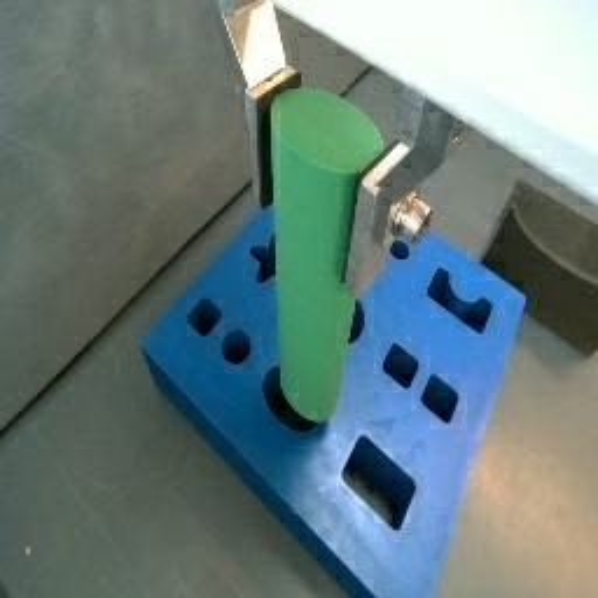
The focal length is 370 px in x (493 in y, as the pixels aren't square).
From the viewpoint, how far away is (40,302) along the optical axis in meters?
0.30

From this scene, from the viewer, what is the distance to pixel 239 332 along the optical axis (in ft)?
0.94

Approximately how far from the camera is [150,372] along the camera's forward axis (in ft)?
0.98

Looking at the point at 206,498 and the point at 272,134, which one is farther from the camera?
the point at 206,498

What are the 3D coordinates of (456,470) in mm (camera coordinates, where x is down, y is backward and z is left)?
(85, -243, -110)

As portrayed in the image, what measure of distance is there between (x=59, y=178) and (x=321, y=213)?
27.5 cm

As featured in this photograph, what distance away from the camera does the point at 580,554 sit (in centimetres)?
27.0

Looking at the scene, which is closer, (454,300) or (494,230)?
(454,300)

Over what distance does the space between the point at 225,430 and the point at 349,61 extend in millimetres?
462

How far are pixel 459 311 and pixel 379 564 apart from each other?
0.18 metres

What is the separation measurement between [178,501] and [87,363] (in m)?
0.13

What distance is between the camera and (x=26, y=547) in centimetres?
25.1

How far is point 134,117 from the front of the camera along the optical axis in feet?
1.12

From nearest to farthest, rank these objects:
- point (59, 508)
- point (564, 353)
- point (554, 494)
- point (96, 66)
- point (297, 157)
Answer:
point (297, 157)
point (59, 508)
point (554, 494)
point (96, 66)
point (564, 353)

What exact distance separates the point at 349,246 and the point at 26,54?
30.5 cm

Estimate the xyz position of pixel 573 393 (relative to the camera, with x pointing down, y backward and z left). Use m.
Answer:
(0.063, -0.332, -0.258)

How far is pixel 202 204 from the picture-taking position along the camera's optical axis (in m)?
0.39

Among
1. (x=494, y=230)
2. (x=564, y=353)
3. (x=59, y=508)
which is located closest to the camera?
(x=59, y=508)

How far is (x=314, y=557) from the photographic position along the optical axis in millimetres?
254

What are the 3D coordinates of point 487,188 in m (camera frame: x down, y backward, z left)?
(-0.108, -0.460, -0.247)

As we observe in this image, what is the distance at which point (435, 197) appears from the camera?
0.45 m

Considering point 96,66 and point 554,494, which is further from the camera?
point 96,66

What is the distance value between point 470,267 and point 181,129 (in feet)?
0.97
